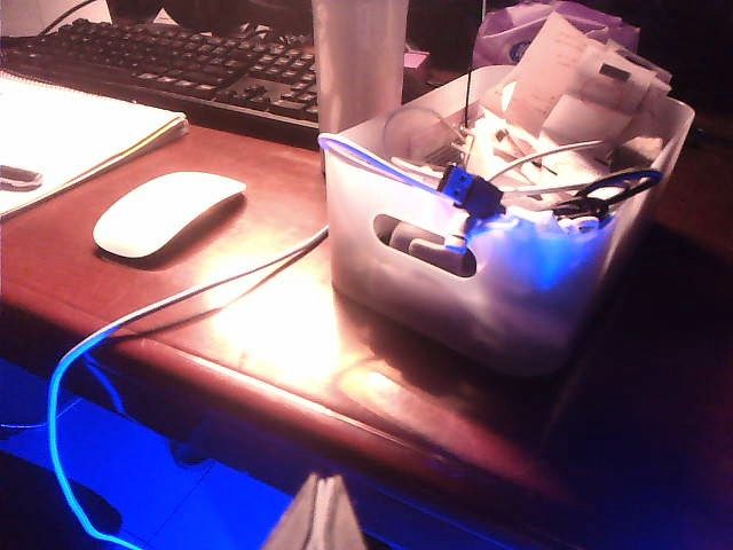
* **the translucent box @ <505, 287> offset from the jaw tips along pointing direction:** 0.138 m
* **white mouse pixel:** <167, 212>
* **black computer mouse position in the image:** black computer mouse not visible
